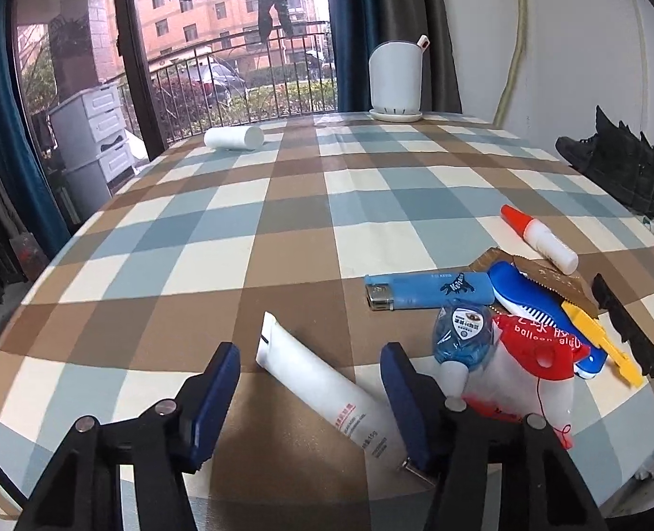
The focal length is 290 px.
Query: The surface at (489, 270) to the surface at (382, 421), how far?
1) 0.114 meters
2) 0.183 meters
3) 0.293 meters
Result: 1)
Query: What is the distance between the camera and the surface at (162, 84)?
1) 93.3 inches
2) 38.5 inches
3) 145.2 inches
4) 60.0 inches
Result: 1)
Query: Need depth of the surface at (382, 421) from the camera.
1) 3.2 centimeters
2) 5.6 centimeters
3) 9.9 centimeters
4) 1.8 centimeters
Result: 3)
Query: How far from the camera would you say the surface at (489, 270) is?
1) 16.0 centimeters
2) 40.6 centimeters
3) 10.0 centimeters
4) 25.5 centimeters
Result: 1)
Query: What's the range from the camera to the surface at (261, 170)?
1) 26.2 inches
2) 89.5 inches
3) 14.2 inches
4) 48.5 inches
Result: 3)
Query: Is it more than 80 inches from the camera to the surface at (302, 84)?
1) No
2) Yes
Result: 2)
